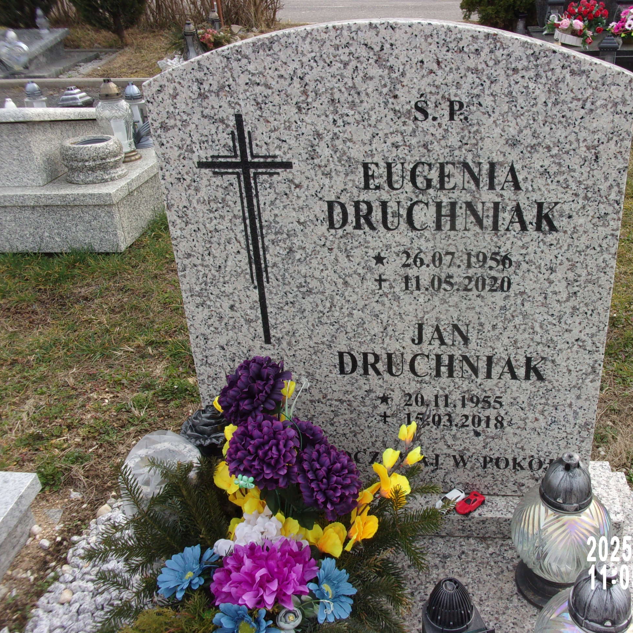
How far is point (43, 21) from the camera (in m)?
6.379
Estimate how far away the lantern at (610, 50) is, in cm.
569.7
